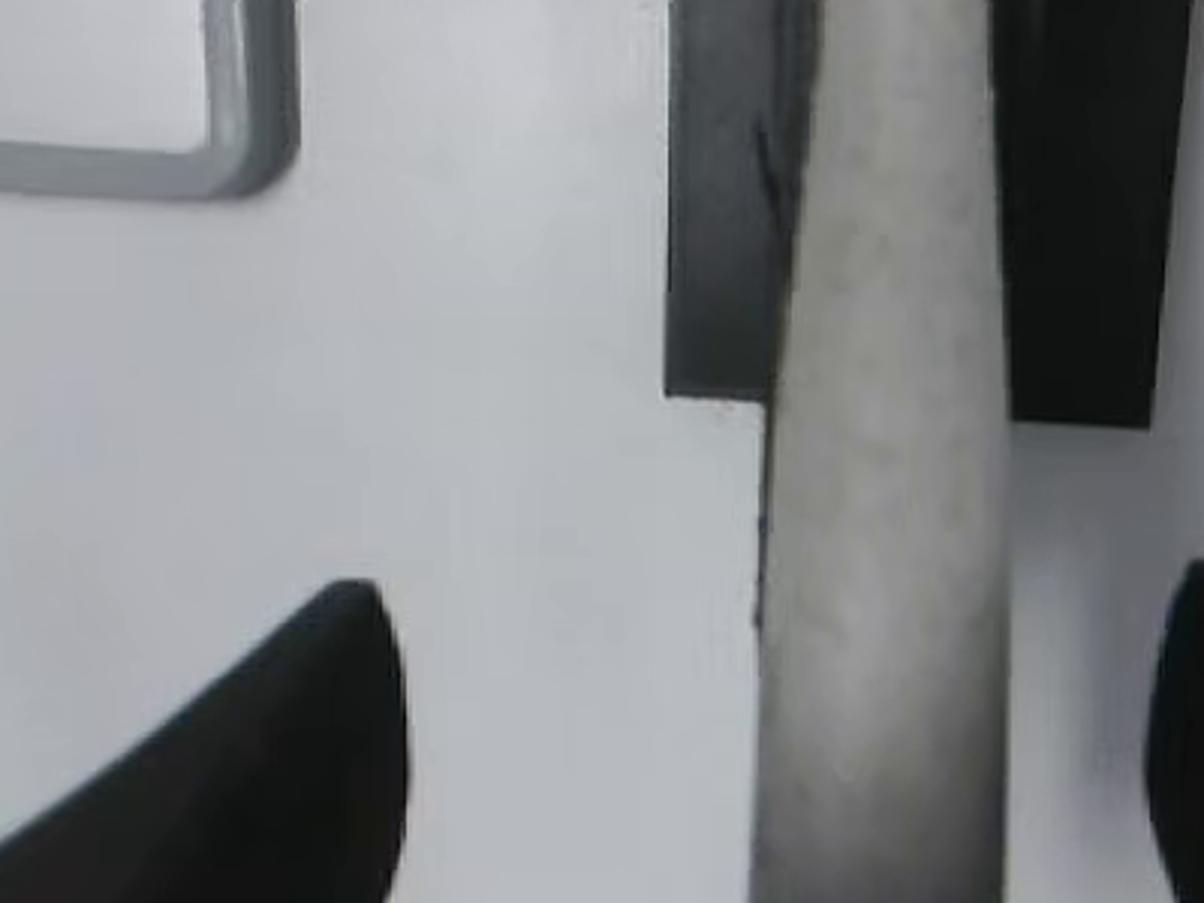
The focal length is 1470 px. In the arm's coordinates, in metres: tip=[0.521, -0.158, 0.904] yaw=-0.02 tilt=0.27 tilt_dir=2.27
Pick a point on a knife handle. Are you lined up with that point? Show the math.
Knife handle: at (883, 440)
Spot straight below the gripper: (907, 371)
Offset right in the image ≈ 0.009 m
Offset up in the image ≈ 0.027 m, after correcting for the viewing angle (in raw pixels, the point is below the landing spot)
Image right, in the arm's axes = (cos(yaw), sin(yaw)) = (cos(-0.02), sin(-0.02)) = (1.000, -0.020)
Image up, in the arm's axes = (-sin(yaw), cos(yaw)) = (0.020, 1.000)
Move = offset right · image right + offset up · image up = 0.009 · (1.000, -0.020) + 0.027 · (0.020, 1.000) = (0.010, 0.027) m
Target = tip + move = (0.521, -0.158) + (0.010, 0.027) = (0.531, -0.131) m
Length of the move = √(0.010² + 0.027²) = 0.029 m
Lined up (within 0.02 m)? 0.029 ≥ 0.02, so no
